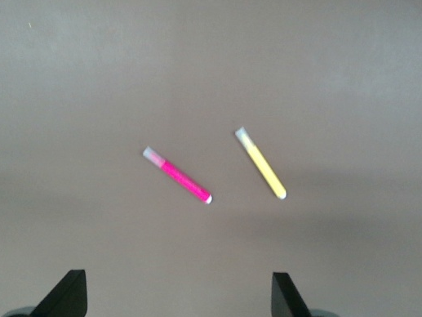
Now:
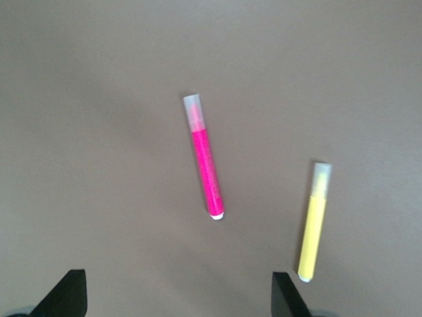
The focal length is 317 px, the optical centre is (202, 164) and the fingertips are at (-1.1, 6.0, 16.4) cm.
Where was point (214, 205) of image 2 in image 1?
[202, 195]
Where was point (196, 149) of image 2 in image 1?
[169, 174]
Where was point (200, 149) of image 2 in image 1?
[171, 173]
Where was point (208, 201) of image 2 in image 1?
[197, 195]
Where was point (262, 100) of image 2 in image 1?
[182, 124]
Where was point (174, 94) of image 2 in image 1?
[136, 156]
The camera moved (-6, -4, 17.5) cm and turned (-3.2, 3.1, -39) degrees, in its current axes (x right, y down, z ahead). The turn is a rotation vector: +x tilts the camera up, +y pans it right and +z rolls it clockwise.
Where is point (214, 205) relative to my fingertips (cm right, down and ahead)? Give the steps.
In image 1: (202, 195)
Lens distortion: small
Without the rotation = (202, 195) rotated by (3.2, -3.1, 39) degrees = (172, 166)
Shift in x = 172 - 214 = -42 px
Pixels from centre = 172 - 202 = -30 px
Depth = (focal length * move right - pixels from centre * move ahead) / shift = (317 * (-6) - (-30) * 17.5) / (-42) = (-1902 - (-525)) / (-42) = -1377 / (-42) = 32.8 cm
Right of the camera = (x - centre x) * depth / focal length = (214 - 202) * 32.8 / 317 = 1.2 cm
Down from the camera = (y - centre y) * depth / focal length = (205 - 164) * 32.8 / 317 = 4.2 cm
Offset = (right, down, depth) - fingertips = (1.2, 4.2, 32.8) - (-1.1, 6.0, 16.4) = (2.3, -1.8, 16.4) cm
Between the fingers? no
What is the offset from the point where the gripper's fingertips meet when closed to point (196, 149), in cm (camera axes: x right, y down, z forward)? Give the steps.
In image 1: (169, 174)
Lens distortion: small
Without the rotation = (169, 174) rotated by (3.2, -3.1, 39) degrees = (160, 129)
Shift in x = 160 - 196 = -36 px
Pixels from centre = 160 - 202 = -42 px
Depth = (focal length * move right - pixels from centre * move ahead) / shift = (317 * (-6) - (-42) * 17.5) / (-36) = (-1902 - (-735)) / (-36) = -1167 / (-36) = 32.4 cm
Right of the camera = (x - centre x) * depth / focal length = (196 - 202) * 32.4 / 317 = -0.6 cm
Down from the camera = (y - centre y) * depth / focal length = (149 - 164) * 32.4 / 317 = -1.5 cm
Offset = (right, down, depth) - fingertips = (-0.6, -1.5, 32.4) - (-1.1, 6.0, 16.4) = (0.5, -7.5, 16.0) cm
Between the fingers? no
